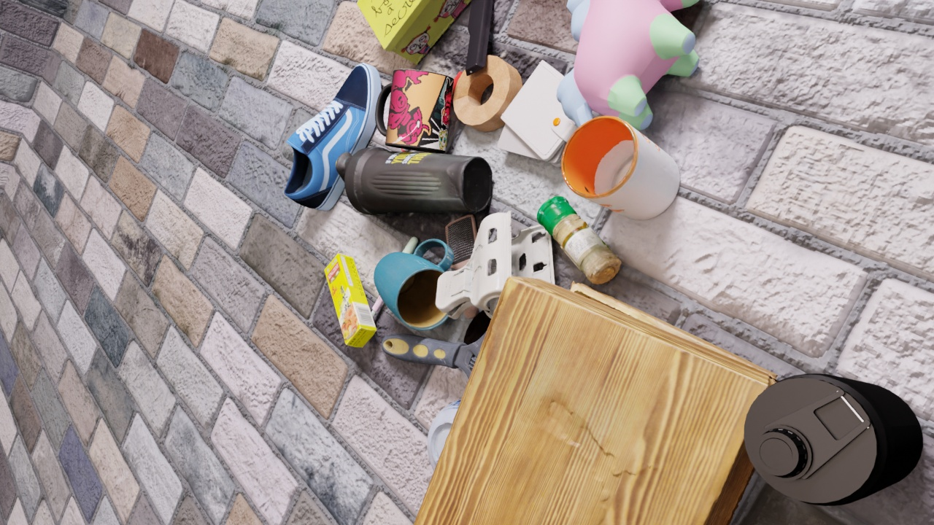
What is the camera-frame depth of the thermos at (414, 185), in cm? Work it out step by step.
Edge pixels: (343, 181), (493, 181)
True span across the line of sight ≈ 20.0 cm
Span in the image = 493 - 343 = 150 px
Focal length ≈ 670 px
Depth = focal length · true span / span in the image = 670 · 20.0 / 150 = 89.3 cm
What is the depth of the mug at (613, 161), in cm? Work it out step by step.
Edge pixels: (567, 141), (676, 193)
True span across the line of sight ≈ 12.3 cm
Span in the image = √((676 - 567)² + (193 - 141)²) = 121 px
Depth = focal length · true span / span in the image = 670 · 12.3 / 121 = 68.1 cm
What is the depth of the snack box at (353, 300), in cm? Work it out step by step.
Edge pixels: (335, 254), (364, 346)
True span across the line of sight ≈ 13.8 cm
Span in the image = √((364 - 335)² + (346 - 254)²) = 96 px
Depth = focal length · true span / span in the image = 670 · 13.8 / 96 = 96.3 cm
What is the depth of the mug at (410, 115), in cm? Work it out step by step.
Edge pixels: (414, 70), (414, 149)
True span across the line of sight ≈ 10.8 cm
Span in the image = 149 - 70 = 79 px
Depth = focal length · true span / span in the image = 670 · 10.8 / 79 = 91.6 cm
